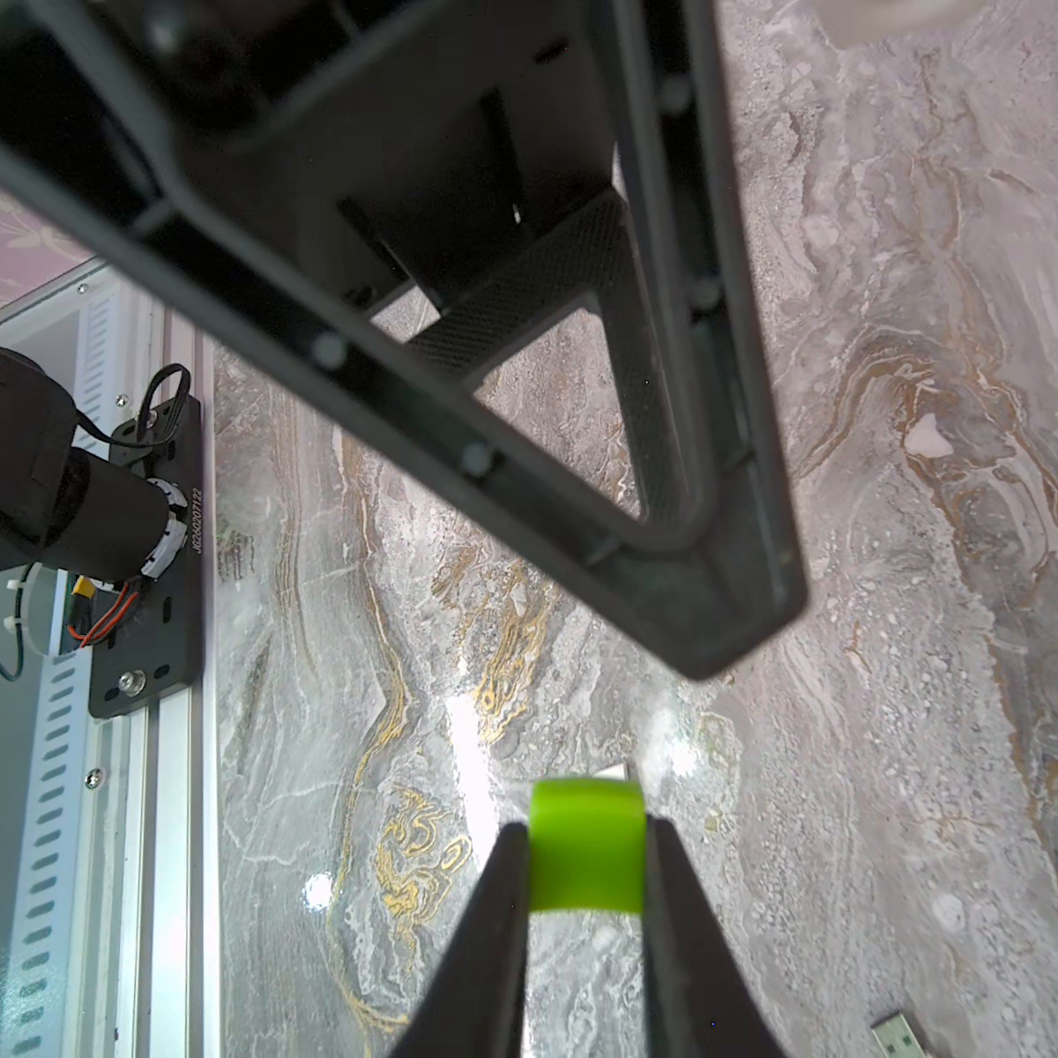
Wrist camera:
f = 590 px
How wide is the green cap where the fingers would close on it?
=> 1.7 cm
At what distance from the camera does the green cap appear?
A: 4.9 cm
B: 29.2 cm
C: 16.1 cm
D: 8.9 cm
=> D
